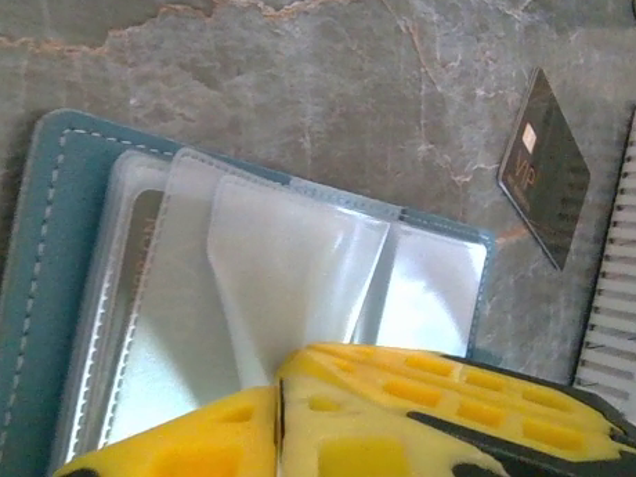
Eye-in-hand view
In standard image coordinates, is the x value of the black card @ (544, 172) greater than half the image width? yes
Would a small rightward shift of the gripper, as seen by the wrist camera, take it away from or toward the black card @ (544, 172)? toward
